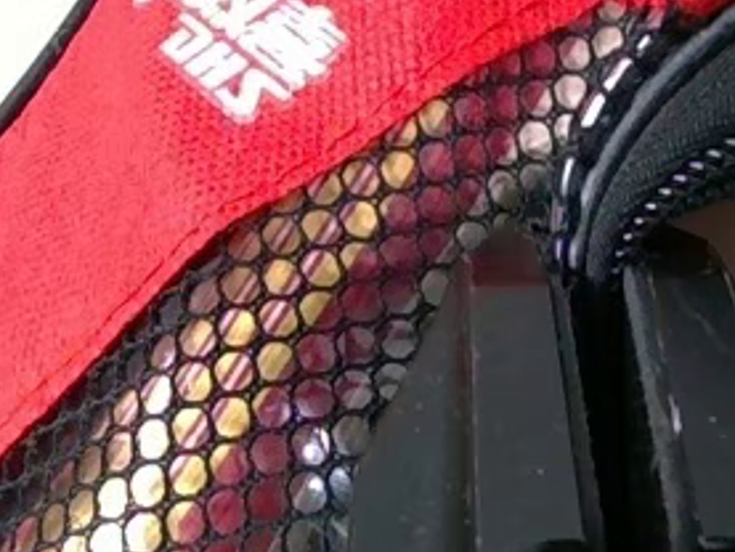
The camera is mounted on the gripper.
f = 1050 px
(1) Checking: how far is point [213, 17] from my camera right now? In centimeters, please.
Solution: Looks like 11.7 cm.
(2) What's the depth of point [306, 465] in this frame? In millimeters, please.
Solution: Estimated at 103 mm.
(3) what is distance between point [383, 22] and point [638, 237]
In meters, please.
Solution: It comes to 0.037 m.
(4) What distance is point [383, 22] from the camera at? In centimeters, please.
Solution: Roughly 10.4 cm from the viewpoint.
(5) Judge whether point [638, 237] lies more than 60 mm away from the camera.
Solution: Yes.
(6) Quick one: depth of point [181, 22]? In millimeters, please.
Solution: Somewhere near 121 mm.
